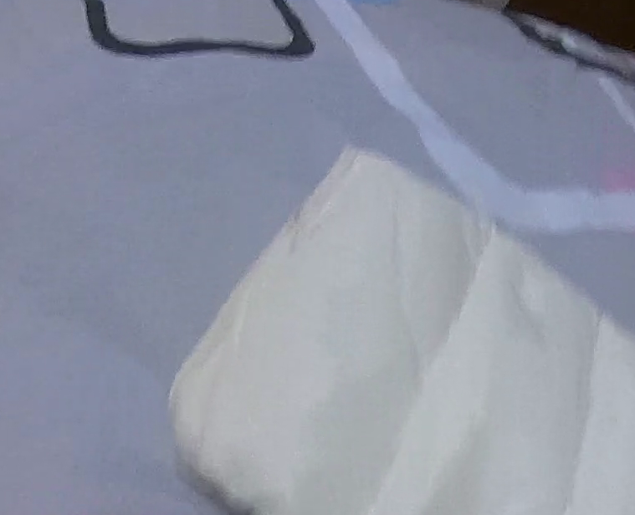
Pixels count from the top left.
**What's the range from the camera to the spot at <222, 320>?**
In camera coordinates, the spot at <222, 320> has a depth of 0.155 m.

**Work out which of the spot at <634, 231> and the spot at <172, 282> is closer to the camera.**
Of the spot at <634, 231> and the spot at <172, 282>, the one in front from the camera's view is the spot at <172, 282>.

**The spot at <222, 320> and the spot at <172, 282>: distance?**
The segment joining the spot at <222, 320> and the spot at <172, 282> has a length of 0.032 m.

